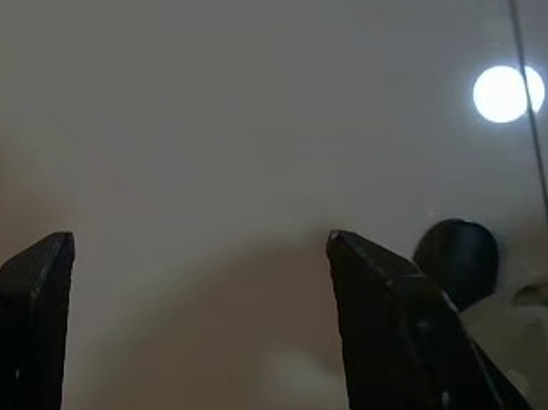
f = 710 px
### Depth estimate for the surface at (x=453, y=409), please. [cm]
7.6 centimeters

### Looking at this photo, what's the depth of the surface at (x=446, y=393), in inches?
3.0 inches

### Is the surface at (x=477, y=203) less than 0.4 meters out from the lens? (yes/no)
No

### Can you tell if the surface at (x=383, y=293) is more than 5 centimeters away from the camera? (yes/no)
Yes

